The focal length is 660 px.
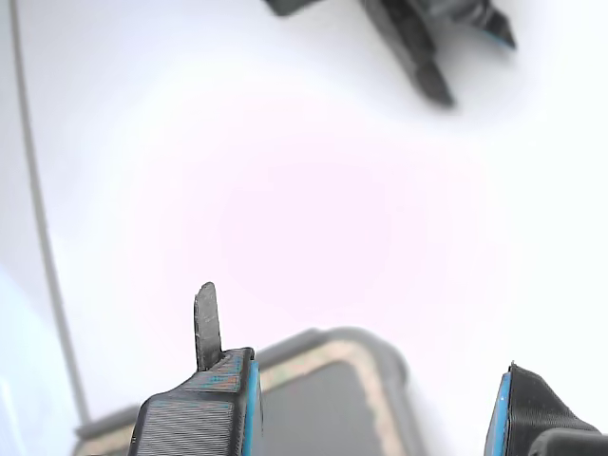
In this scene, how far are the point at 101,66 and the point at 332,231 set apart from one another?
0.289 m

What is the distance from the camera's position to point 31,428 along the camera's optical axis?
1.628 feet

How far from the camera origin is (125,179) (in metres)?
0.523

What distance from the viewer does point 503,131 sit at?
43.5cm

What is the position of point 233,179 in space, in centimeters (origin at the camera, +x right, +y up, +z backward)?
(-6.1, 4.8, -49.1)

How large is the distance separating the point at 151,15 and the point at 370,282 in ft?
1.084

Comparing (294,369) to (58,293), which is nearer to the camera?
(294,369)

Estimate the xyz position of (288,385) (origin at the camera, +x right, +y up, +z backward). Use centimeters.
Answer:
(-1.6, -8.3, -37.9)

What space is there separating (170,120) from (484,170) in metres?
0.257

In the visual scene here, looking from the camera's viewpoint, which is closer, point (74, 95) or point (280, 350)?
point (280, 350)

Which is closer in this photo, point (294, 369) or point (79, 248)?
point (294, 369)

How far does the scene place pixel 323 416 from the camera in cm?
36.8

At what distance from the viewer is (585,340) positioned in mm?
386

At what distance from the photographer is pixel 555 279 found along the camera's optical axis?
0.402 meters

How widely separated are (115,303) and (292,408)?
19.6 cm

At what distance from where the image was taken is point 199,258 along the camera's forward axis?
1.587 ft

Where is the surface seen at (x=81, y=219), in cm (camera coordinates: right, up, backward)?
(-20.0, 2.0, -52.9)

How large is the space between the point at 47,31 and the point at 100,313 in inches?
12.84

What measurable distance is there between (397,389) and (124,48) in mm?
402

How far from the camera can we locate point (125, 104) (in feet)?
1.784

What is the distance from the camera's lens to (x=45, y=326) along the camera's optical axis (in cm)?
51.6
